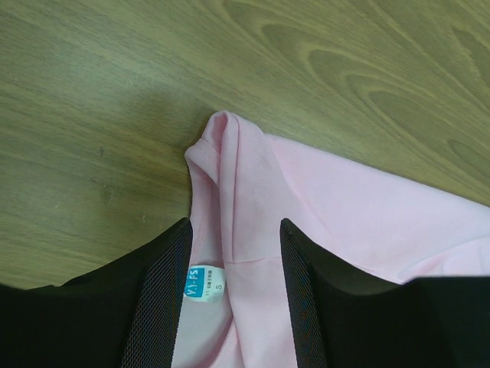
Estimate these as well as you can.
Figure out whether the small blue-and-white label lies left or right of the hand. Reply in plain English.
Going by the photo, left.

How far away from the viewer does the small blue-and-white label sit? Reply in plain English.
20.5 cm from the camera.

